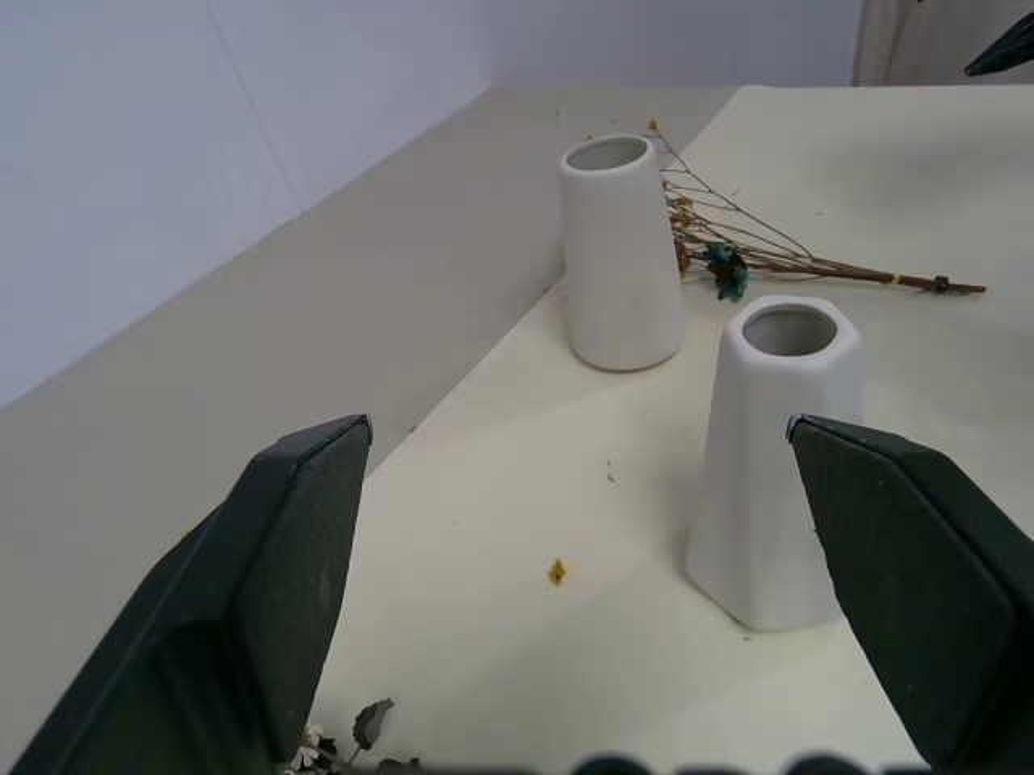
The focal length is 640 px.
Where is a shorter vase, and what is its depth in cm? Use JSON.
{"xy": [792, 359], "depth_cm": 20.3}
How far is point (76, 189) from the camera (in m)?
0.56
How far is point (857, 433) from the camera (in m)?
0.09
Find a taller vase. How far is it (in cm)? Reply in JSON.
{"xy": [626, 310], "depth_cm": 39.7}
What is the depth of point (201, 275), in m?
0.68
